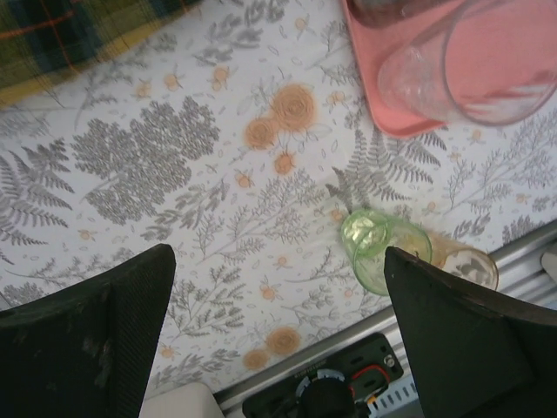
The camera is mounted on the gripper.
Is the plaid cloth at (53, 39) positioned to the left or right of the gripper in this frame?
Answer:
Left.
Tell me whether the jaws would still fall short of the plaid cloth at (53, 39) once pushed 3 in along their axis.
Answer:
yes
